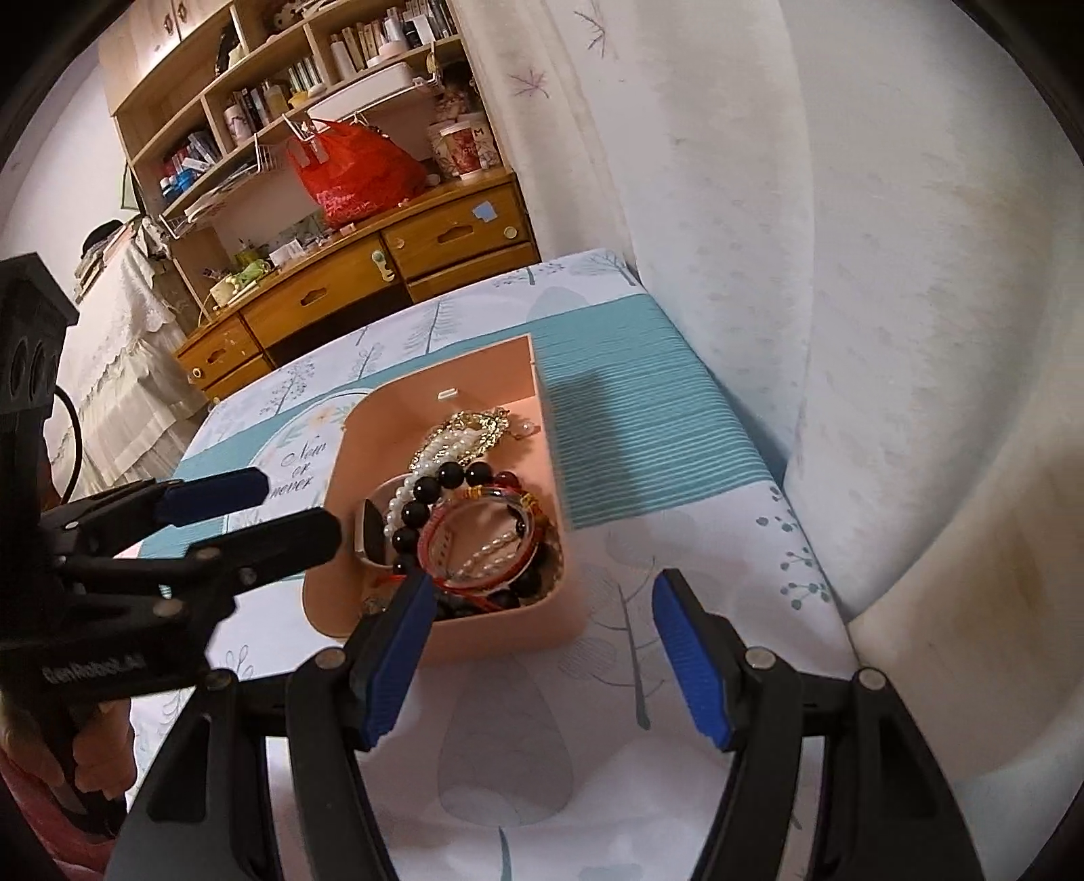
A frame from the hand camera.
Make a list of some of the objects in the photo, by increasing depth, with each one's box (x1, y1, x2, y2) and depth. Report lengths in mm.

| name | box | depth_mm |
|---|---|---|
| white pearl bracelet | [384, 429, 480, 539] | 258 |
| red plastic bag | [289, 121, 427, 228] | 796 |
| paper cup | [440, 122, 482, 180] | 829 |
| wooden desk | [176, 169, 539, 401] | 862 |
| paper cup | [458, 112, 502, 169] | 946 |

